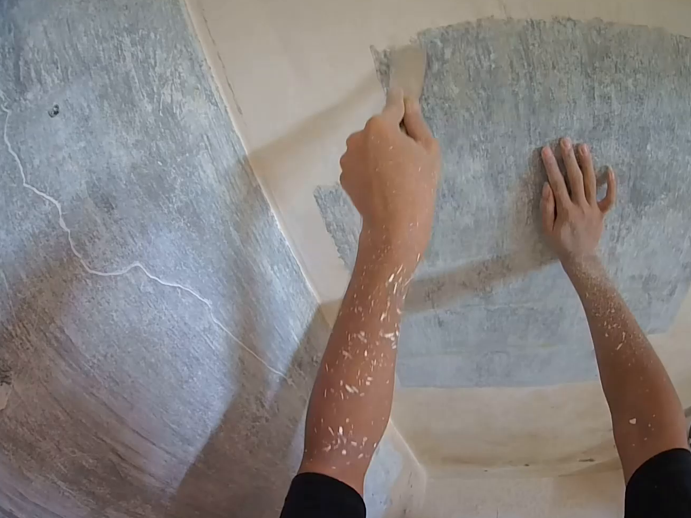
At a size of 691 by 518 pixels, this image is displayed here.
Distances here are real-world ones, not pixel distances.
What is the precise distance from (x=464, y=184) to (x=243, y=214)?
12.21 inches

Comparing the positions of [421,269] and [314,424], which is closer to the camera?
[314,424]

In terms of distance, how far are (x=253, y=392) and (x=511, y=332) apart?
1.523 ft

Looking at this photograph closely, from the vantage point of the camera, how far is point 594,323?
29.8cm

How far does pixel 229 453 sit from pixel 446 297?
429 millimetres

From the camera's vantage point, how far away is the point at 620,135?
10.71 inches

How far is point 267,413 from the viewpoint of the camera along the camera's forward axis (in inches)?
18.37

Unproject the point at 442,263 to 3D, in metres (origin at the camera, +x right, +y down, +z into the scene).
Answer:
(0.150, 0.007, 0.492)

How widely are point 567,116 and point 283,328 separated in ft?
1.703

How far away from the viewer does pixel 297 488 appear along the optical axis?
0.258 meters

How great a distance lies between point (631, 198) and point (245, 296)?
56.8 cm

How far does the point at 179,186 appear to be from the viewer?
35.7cm

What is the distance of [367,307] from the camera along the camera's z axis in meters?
0.254

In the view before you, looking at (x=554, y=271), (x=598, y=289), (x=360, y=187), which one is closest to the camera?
(x=360, y=187)

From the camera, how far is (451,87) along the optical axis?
32.5 centimetres

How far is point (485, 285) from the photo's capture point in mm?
490

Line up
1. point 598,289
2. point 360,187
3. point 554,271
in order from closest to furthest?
point 360,187 → point 598,289 → point 554,271

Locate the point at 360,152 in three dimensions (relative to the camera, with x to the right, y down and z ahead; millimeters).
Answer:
(10, -86, 253)

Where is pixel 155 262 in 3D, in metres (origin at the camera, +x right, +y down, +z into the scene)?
(-0.217, 0.000, 0.325)

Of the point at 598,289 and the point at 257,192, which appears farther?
the point at 257,192

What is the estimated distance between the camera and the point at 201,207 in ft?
1.276

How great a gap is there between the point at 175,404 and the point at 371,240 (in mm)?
301

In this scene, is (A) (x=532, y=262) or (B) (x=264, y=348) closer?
(A) (x=532, y=262)
